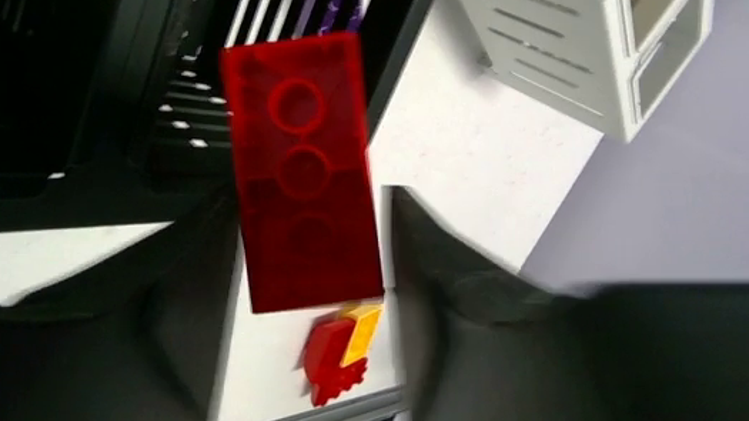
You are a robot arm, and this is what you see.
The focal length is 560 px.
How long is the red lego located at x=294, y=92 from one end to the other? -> It's about 2.3 inches long.
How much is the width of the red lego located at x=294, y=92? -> 1.2 inches, roughly.
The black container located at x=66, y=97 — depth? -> Somewhere near 5.2 inches.
